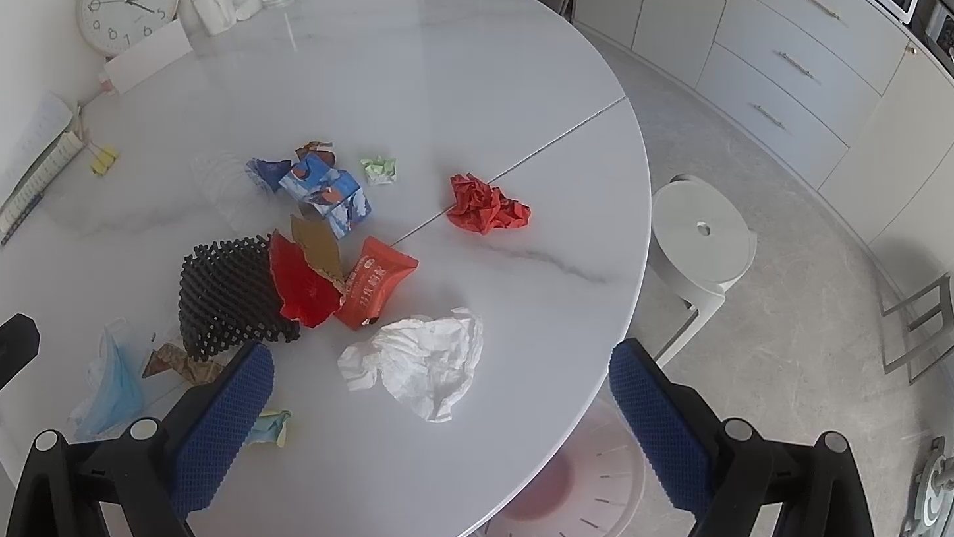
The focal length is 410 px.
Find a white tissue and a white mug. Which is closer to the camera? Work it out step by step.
White tissue: at (425, 359), depth ≈ 32.3 cm
White mug: at (216, 10), depth ≈ 65.9 cm
Compare the depths: 32.3 < 65.9
Answer: white tissue
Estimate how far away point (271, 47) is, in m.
0.632
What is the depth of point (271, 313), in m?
0.314
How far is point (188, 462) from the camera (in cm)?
6.1
